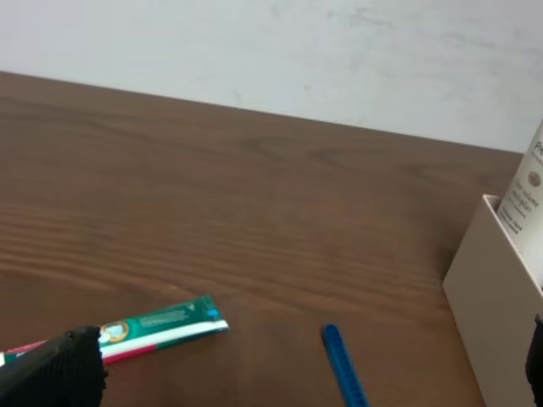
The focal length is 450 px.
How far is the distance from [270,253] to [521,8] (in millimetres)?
432

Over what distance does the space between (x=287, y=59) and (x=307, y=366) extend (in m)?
0.398

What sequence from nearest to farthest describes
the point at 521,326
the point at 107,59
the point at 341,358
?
the point at 521,326 < the point at 341,358 < the point at 107,59

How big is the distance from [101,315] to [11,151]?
23.6 centimetres

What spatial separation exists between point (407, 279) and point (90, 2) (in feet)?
1.573

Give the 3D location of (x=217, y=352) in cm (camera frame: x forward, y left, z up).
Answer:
(28.7, 3.3, -9.4)

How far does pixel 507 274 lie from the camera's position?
0.264 meters

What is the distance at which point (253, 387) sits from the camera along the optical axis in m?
0.271

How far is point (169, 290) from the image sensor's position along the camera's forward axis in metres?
0.325

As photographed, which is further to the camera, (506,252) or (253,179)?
(253,179)

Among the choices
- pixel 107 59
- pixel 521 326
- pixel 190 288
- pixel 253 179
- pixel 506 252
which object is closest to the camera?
pixel 521 326

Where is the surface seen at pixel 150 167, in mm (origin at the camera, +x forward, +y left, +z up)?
(456, 120, 37)

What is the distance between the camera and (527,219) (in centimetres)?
26.8

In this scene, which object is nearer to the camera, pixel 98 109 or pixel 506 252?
pixel 506 252

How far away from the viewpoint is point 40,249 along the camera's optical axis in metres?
0.343

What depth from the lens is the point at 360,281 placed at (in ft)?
1.168

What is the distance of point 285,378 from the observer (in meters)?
0.277

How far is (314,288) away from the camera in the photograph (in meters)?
0.344

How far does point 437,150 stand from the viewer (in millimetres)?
582

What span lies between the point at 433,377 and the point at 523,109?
0.447m

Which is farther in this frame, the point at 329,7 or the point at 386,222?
the point at 329,7

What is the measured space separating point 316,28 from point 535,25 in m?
0.271

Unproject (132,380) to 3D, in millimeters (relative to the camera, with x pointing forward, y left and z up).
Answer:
(266, 79, -101)
